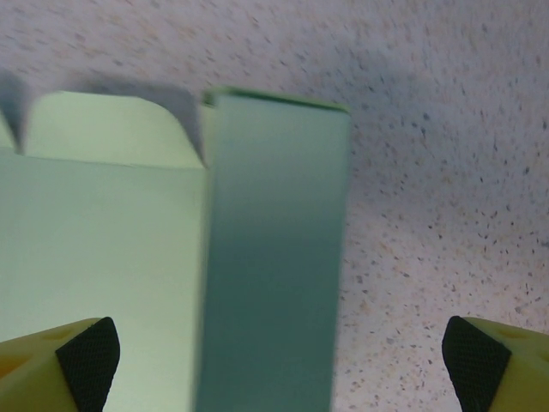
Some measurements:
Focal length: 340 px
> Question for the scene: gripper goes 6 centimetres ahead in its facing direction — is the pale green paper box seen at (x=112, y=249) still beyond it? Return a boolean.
true
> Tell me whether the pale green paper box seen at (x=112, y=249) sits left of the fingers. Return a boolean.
true
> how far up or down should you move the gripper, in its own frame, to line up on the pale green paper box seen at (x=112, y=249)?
2.9 centimetres down
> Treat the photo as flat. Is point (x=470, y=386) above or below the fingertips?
below
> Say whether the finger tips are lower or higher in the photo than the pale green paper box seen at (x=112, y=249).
lower
